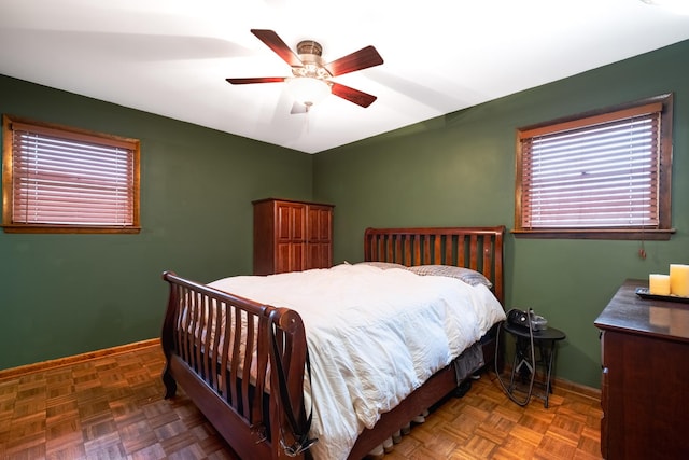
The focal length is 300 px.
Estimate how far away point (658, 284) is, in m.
1.580
